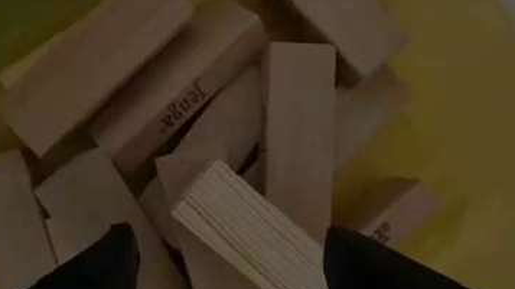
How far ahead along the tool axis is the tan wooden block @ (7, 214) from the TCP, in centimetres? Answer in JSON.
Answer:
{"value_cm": 6.1}
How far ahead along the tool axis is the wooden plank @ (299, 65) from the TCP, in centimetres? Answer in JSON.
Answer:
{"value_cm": 7.2}
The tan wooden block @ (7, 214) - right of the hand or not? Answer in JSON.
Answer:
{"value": false}
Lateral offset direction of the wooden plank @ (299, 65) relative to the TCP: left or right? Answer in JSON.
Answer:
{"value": "right"}
